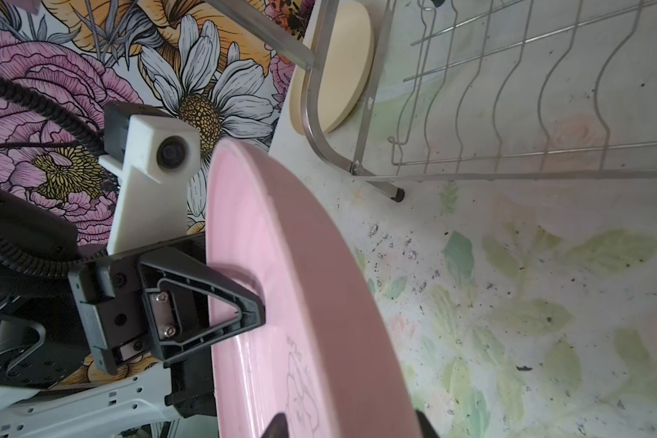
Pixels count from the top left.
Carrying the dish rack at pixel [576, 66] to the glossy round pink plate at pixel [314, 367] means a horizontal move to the left in the frame.
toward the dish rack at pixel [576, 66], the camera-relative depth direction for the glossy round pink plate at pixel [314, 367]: farther
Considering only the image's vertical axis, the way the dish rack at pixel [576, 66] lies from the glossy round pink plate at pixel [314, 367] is up.
